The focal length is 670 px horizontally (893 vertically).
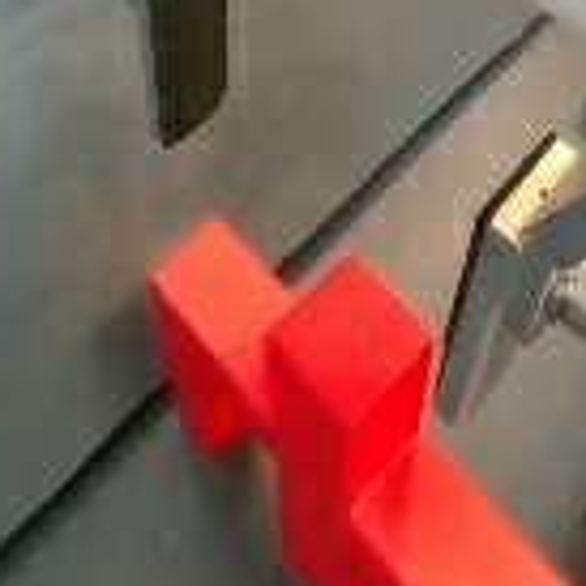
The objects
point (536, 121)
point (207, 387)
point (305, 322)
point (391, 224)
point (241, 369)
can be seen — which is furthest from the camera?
point (536, 121)

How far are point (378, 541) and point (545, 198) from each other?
8.8 centimetres

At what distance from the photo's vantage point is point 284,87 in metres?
0.308

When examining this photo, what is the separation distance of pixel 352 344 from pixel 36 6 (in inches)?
6.81

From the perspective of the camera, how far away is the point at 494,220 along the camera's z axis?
11.6 centimetres

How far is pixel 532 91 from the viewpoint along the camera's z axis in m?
0.371

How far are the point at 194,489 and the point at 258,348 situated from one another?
7.3 centimetres

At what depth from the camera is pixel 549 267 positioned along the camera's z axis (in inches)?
4.40

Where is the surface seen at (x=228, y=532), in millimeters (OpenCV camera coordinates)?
(-24, 68, 248)

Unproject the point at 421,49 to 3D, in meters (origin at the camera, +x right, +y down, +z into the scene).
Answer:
(0.065, -0.092, 0.350)

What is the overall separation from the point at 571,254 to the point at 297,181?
207mm

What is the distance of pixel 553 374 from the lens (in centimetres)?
28.0

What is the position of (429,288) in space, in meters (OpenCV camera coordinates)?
(0.061, -0.001, 0.305)

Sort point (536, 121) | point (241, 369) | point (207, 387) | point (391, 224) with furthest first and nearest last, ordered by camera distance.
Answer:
1. point (536, 121)
2. point (391, 224)
3. point (207, 387)
4. point (241, 369)

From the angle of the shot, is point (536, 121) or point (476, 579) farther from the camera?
point (536, 121)

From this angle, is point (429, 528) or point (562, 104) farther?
point (562, 104)

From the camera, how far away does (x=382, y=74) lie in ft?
1.106

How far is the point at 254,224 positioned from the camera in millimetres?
296

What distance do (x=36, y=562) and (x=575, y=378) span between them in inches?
8.72

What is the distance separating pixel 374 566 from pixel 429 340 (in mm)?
50

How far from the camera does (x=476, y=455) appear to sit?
0.262m

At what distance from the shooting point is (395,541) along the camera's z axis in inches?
6.85

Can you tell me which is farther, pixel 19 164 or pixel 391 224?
pixel 391 224
